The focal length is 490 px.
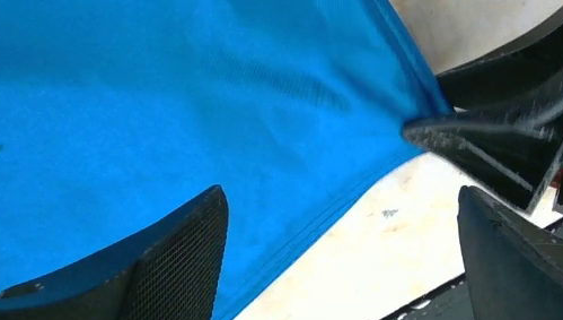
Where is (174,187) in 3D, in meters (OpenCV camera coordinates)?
(-0.052, 0.013, 0.252)

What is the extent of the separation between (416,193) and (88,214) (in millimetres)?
192

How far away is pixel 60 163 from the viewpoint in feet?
0.755

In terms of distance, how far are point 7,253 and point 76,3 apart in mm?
115

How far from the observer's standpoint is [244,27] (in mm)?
237

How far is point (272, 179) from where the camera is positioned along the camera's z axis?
270 millimetres

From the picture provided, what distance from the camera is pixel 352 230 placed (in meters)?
0.304

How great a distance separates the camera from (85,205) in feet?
0.788

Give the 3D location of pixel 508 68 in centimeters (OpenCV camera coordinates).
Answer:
(11.7, -4.7, 23.6)

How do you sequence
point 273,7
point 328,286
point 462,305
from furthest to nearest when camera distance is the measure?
point 462,305 → point 328,286 → point 273,7

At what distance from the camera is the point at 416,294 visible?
0.345 metres

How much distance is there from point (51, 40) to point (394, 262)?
238 mm

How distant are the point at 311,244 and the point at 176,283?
0.628ft

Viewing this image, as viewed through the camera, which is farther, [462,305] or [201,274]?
[462,305]

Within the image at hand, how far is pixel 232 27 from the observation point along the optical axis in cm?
23.5

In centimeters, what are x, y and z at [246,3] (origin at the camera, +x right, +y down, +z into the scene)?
(-1.6, -7.5, 23.4)

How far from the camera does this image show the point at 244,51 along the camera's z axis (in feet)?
0.789

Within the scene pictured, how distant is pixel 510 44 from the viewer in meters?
0.237

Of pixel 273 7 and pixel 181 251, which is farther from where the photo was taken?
pixel 273 7

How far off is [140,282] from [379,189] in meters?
0.228

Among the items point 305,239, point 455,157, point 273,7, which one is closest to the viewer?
point 273,7

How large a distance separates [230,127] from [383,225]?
0.123 metres

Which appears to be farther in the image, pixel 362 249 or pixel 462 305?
pixel 462 305
